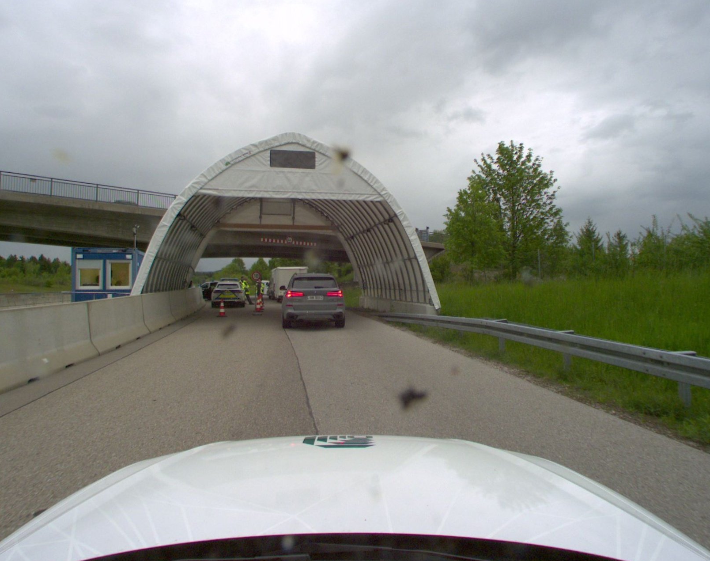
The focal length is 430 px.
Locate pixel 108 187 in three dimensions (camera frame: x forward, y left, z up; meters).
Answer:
(27.05, 16.18, 6.03)

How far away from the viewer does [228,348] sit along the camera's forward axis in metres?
9.41

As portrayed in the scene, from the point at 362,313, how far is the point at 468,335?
9.30 m

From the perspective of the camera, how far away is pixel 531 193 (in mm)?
30704

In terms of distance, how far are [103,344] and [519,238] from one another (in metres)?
28.1

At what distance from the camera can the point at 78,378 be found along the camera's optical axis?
669 cm

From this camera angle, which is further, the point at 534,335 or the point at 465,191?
the point at 465,191

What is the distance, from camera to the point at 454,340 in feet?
35.4

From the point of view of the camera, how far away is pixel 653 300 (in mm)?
9296

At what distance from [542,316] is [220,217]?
58.3ft

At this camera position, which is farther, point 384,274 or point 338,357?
point 384,274

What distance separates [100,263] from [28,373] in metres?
11.7

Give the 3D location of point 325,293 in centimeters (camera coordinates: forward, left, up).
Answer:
(1277, 93, -36)

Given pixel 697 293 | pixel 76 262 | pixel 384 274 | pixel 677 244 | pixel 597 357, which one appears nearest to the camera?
pixel 597 357

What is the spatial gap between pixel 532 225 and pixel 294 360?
2723cm

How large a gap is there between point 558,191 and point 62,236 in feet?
120

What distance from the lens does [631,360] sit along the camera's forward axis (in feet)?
17.7

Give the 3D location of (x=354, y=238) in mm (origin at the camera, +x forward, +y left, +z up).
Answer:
(23813, 90, 2331)

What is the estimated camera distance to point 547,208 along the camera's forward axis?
1244 inches

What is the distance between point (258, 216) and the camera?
80.3 feet

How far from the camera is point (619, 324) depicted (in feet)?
27.2

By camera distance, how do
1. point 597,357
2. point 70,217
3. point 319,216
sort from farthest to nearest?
point 70,217, point 319,216, point 597,357

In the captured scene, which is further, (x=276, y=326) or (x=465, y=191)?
(x=465, y=191)
